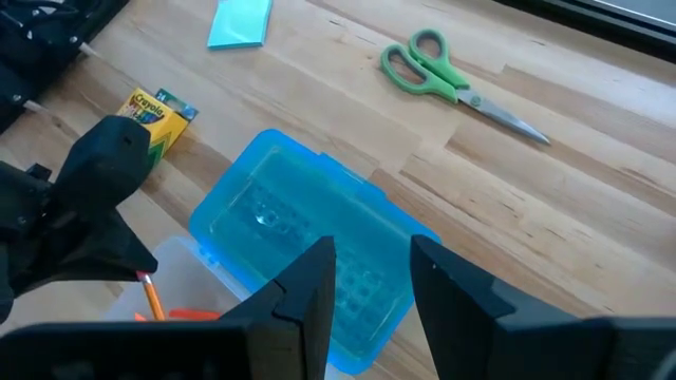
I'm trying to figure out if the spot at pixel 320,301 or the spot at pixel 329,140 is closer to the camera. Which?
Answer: The spot at pixel 320,301
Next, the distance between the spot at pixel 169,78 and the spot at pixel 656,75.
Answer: 54.7 cm
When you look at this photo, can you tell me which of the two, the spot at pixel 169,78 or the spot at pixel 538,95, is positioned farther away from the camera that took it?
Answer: The spot at pixel 169,78
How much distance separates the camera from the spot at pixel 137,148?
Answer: 21.8 cm
